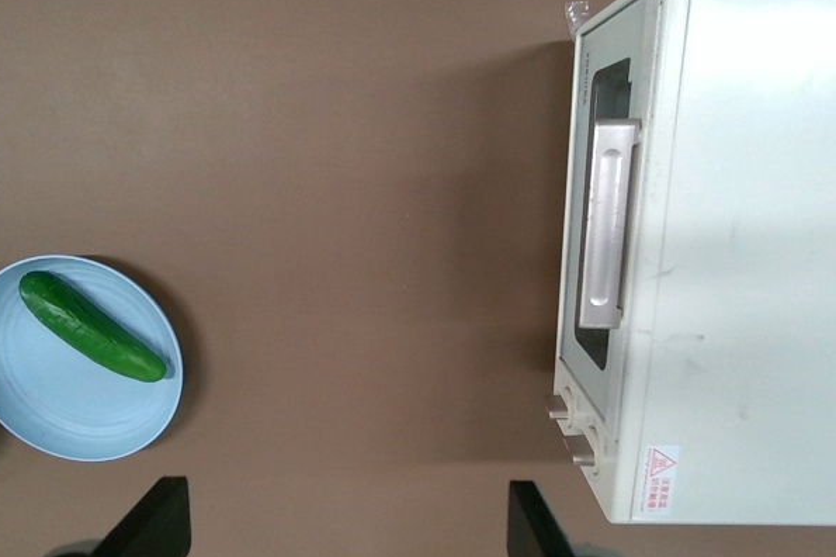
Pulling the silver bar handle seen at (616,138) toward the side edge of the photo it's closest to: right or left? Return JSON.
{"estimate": "right"}
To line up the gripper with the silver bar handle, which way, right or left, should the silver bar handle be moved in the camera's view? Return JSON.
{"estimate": "left"}
